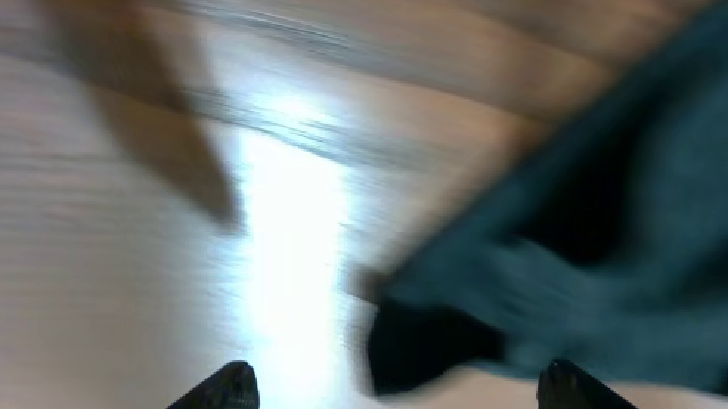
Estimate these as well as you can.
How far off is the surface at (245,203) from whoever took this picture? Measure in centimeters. Looks like 10.3 centimeters.
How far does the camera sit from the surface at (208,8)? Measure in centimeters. I'd say 7.6 centimeters.
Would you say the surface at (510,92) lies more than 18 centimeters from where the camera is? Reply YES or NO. NO
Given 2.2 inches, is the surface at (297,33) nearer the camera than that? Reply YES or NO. NO
